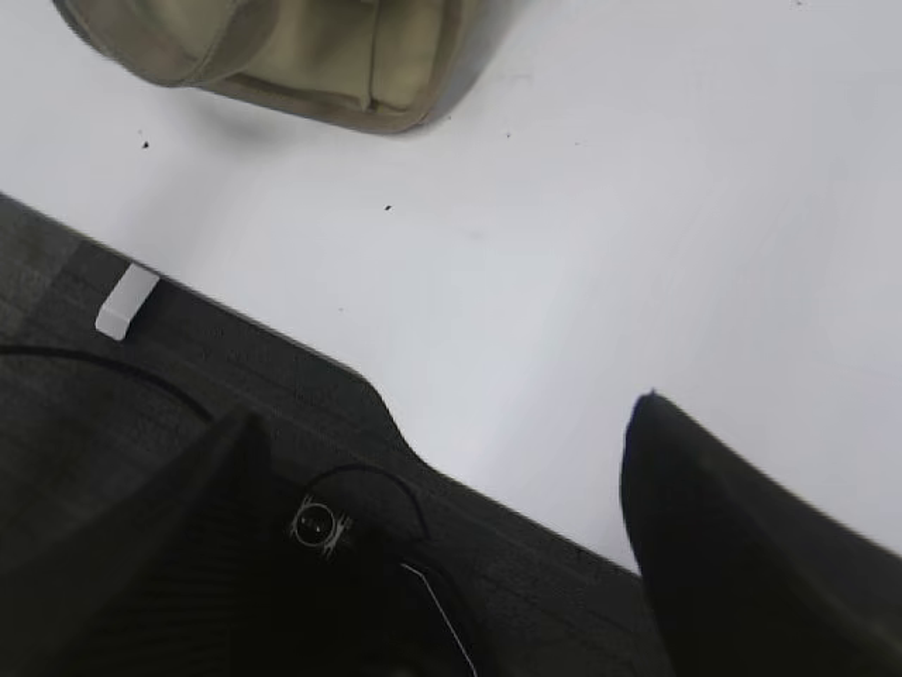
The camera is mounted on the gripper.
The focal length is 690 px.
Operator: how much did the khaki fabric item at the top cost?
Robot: Can't tell, the photo doesn't show what it cost.
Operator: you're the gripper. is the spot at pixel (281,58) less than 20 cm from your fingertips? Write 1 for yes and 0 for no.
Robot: 0
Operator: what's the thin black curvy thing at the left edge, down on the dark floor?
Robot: a cable or cord
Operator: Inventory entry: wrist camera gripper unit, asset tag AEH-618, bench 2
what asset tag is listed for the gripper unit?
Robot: The asset tag listed is AEH-618.
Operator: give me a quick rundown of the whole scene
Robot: A white tabletop with a curved notch in its edge fills most of the view, with a few dark specks on it and a khaki fabric item with brown trim at the top. Below the edge is a dark floor with a black cable and a small white piece near the table edge. Two dark, blurry gripper fingers come in from the bottom.
